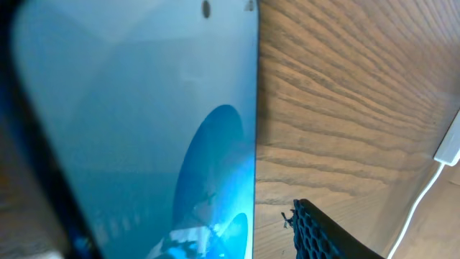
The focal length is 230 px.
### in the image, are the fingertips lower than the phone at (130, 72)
yes

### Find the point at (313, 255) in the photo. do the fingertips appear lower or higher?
higher

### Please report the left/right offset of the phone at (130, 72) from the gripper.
2.9 cm left

